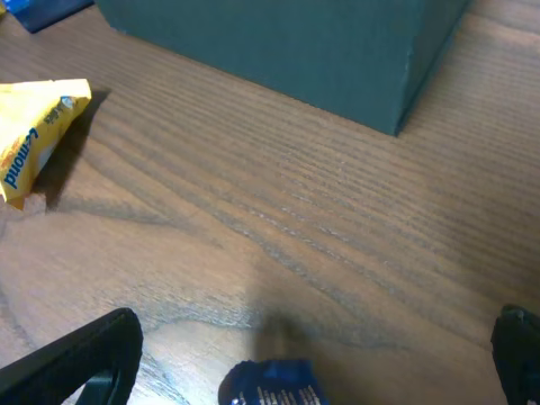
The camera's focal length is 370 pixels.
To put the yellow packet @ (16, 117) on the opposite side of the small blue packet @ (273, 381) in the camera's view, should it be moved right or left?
Right.
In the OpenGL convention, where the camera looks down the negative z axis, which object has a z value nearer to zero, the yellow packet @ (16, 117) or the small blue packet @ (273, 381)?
The small blue packet.
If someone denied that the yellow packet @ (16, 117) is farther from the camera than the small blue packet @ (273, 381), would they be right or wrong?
Wrong.
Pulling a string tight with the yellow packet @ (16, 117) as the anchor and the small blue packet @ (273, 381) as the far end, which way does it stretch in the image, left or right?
Right.
